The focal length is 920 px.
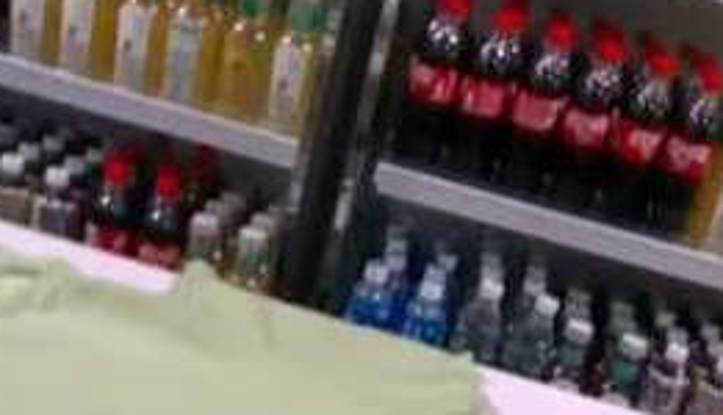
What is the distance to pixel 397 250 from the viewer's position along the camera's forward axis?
1416mm

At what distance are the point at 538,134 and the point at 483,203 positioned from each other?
0.120 meters

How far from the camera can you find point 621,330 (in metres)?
1.297

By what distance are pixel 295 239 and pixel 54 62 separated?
1.404 ft

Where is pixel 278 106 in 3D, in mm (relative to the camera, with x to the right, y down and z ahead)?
(-109, -133, 1275)

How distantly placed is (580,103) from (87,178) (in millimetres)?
719

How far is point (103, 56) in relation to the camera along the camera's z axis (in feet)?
4.303

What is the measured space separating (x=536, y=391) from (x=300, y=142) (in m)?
0.698

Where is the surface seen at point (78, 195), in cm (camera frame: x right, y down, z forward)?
(-40.0, -1.4, 135.3)

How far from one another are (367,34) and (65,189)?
511 mm

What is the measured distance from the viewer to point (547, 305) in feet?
4.150

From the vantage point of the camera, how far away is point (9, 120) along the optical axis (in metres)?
1.562

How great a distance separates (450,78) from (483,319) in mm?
333

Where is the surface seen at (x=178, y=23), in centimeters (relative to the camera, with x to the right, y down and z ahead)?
(-24.0, -24.1, 127.8)

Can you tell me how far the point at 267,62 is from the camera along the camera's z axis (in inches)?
50.37

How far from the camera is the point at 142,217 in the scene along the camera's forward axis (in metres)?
1.356

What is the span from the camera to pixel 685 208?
1.247 metres

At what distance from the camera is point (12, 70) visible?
1295 mm
